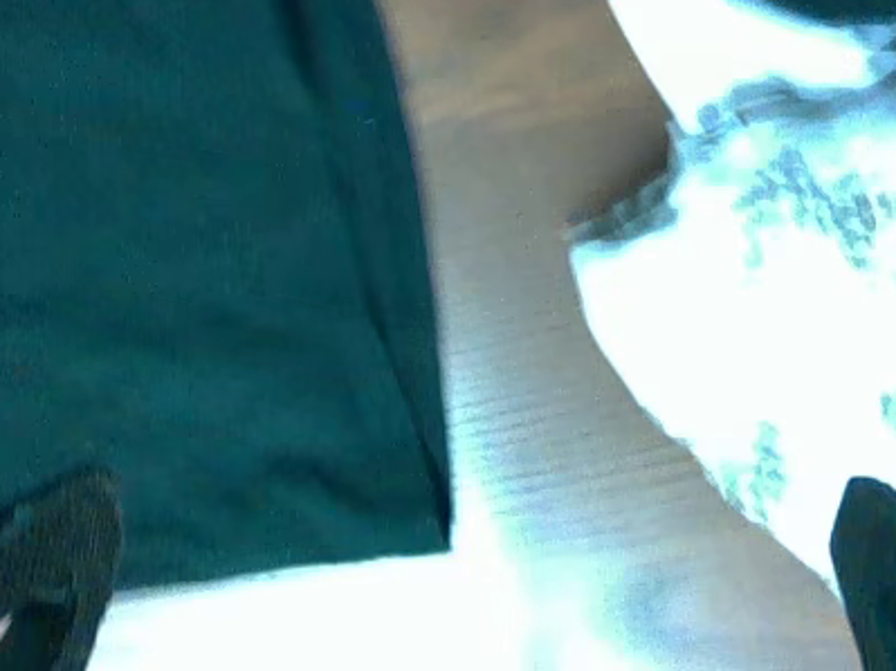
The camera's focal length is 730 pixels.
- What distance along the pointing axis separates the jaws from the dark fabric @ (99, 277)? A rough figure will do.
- 6 inches
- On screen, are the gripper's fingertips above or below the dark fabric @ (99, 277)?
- Below
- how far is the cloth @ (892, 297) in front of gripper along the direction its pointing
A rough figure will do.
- 5 inches
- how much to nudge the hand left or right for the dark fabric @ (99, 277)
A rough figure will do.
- Left: 5 inches
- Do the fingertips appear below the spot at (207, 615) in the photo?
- No
